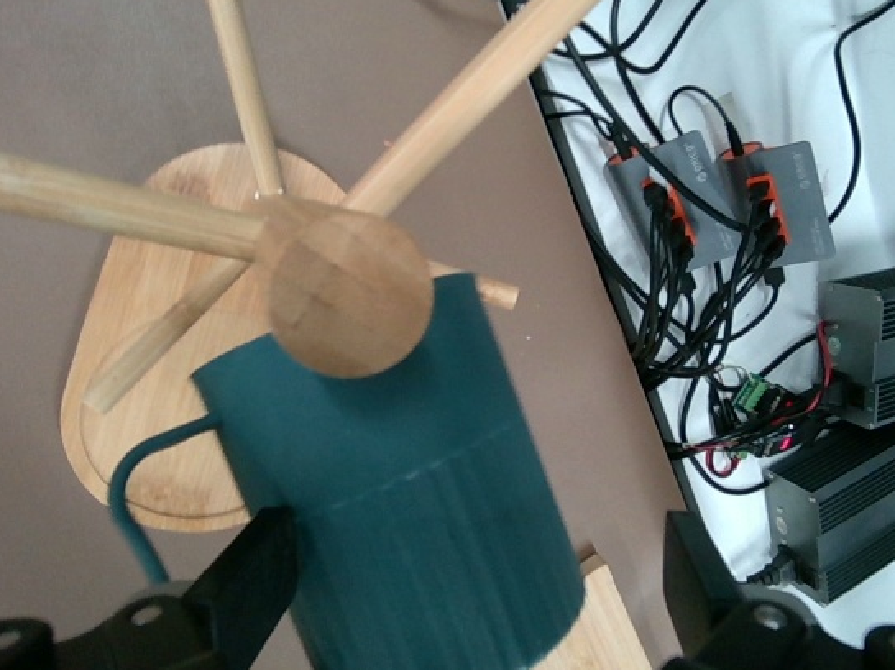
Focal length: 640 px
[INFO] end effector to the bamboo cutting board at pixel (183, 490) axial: 18.2 centimeters
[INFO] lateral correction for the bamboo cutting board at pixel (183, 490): Left: 17.6 centimeters
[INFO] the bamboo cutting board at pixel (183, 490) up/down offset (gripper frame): Down: 5.5 centimeters
